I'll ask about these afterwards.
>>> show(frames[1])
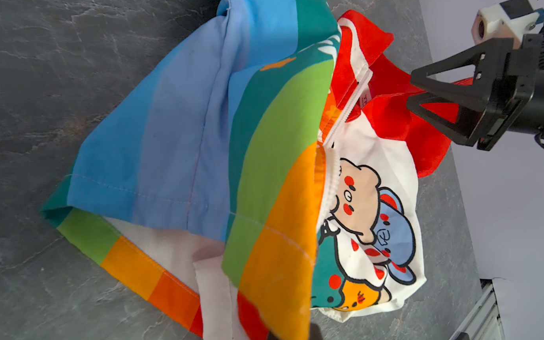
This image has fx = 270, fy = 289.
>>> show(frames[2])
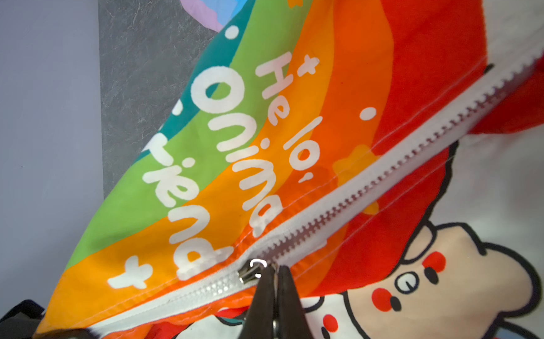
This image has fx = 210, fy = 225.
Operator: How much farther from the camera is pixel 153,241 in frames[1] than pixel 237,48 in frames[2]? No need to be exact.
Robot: 9 centimetres
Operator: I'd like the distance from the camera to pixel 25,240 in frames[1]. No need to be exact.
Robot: 16 centimetres
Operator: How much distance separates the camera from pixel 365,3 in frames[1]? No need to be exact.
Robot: 48 centimetres
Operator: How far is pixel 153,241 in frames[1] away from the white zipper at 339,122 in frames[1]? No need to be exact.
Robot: 20 centimetres
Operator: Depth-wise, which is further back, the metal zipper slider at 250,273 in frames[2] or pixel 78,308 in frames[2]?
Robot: Pixel 78,308 in frames[2]
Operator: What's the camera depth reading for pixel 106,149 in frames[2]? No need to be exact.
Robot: 51 centimetres
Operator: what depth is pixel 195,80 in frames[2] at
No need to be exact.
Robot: 10 centimetres
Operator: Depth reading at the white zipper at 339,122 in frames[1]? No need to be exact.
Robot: 27 centimetres
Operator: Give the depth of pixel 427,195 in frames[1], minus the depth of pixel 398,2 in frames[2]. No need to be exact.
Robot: 37 centimetres
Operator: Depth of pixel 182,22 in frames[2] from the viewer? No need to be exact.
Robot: 30 centimetres
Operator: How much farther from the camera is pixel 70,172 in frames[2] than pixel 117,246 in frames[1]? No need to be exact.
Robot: 34 centimetres
